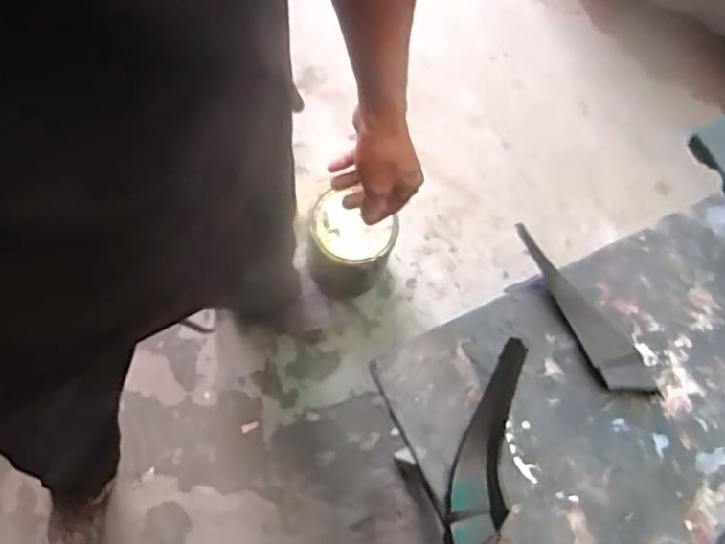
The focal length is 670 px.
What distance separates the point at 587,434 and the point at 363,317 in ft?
2.22

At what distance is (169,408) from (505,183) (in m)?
0.83

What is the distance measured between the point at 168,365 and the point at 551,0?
3.919 ft

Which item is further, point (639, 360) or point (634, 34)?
point (634, 34)

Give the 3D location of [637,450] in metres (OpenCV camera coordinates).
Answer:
(0.286, 0.187, 0.717)

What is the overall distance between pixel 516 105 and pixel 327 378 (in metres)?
0.73

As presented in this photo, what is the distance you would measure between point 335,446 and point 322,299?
0.29 meters

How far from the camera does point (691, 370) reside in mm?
750

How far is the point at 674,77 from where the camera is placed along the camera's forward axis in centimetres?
156.9

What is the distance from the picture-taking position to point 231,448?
1.27m

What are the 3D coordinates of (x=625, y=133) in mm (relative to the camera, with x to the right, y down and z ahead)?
(573, -301, 1516)

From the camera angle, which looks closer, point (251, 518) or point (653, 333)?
point (653, 333)

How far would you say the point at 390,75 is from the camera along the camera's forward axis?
0.57m

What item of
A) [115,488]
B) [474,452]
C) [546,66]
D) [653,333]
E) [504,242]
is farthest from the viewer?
[546,66]

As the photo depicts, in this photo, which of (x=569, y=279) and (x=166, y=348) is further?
(x=166, y=348)

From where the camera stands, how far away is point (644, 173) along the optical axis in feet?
4.90

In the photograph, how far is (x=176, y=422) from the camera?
126.2 centimetres

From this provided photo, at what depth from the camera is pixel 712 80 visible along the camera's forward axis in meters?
1.55

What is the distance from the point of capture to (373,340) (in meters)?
1.33

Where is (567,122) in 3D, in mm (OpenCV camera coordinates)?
(444, -326, 1506)

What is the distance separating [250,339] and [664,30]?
1190mm

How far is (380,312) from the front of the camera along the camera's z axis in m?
1.35

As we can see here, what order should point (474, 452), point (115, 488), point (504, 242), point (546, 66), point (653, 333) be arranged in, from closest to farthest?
point (474, 452), point (653, 333), point (115, 488), point (504, 242), point (546, 66)
